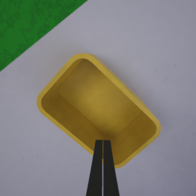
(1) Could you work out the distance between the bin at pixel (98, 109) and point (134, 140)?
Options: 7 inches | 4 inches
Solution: 4 inches
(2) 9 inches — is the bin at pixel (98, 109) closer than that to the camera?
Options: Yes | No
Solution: No
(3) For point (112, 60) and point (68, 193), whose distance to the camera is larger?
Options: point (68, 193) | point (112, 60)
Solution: point (68, 193)
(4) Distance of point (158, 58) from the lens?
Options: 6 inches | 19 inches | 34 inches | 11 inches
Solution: 11 inches
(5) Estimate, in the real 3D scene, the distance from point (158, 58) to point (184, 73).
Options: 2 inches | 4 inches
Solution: 2 inches
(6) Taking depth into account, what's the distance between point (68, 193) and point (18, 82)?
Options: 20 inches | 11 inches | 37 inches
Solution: 11 inches
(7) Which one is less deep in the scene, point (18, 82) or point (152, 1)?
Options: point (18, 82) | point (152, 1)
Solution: point (152, 1)
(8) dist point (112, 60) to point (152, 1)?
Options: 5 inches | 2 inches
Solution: 5 inches
